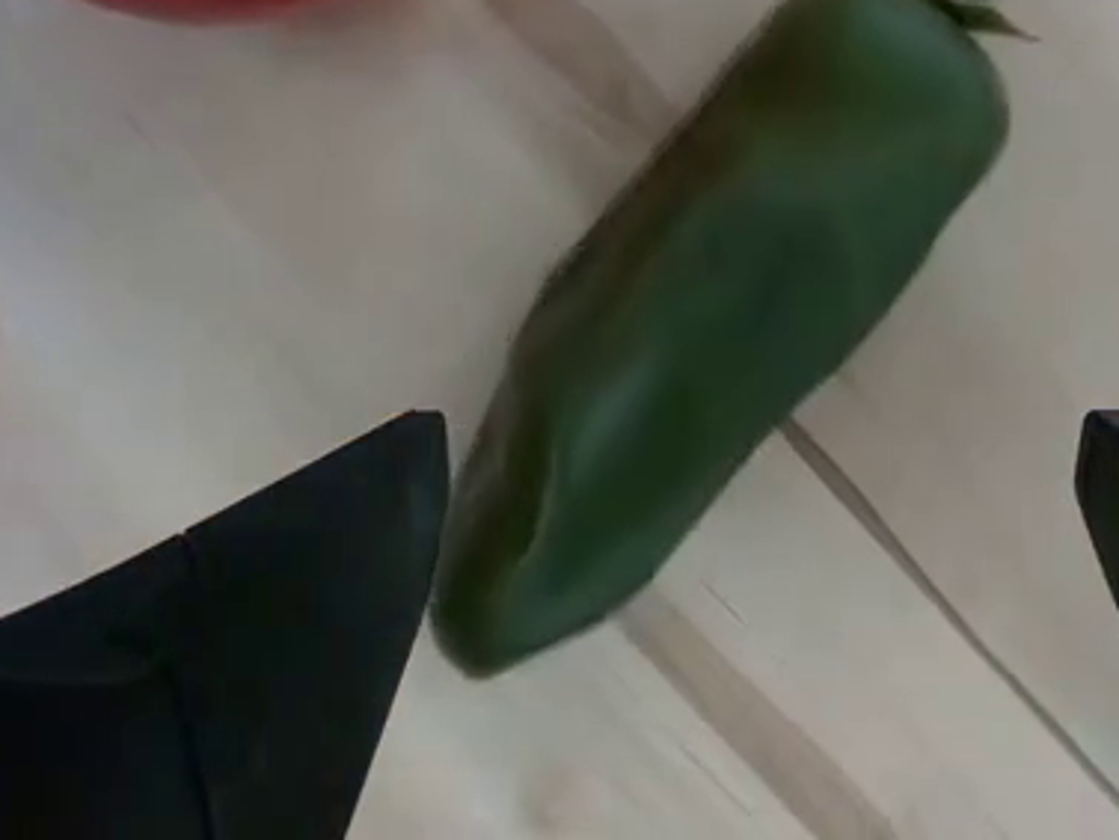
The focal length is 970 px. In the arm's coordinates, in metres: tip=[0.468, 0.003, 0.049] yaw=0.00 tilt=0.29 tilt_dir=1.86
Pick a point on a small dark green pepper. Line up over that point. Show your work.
Small dark green pepper: pixel (716, 307)
Going straight down, the gripper lands at: (785, 424)
Gap right in the picture ≈ -0.009 m
Gap up in the picture ≈ 0.017 m
Picture right, in the arm's axes = (cos(yaw), sin(yaw)) = (cos(0.00), sin(0.00)) = (1.000, 0.000)
Picture up, in the arm's axes = (-sin(yaw), cos(yaw)) = (0.000, 1.000)
Move = gap right * picture right + gap up * picture up = -0.009 * (1.000, 0.000) + 0.017 * (0.000, 1.000) = (-0.009, 0.017) m
Goal = tip + move = (0.468, 0.003) + (-0.009, 0.017) = (0.459, 0.020) m
Length of the move = sqrt((-0.009)^2 + 0.017^2) = 0.019 m
Lined up before moving (within 0.02 m)? 0.019 < 0.02, so yes
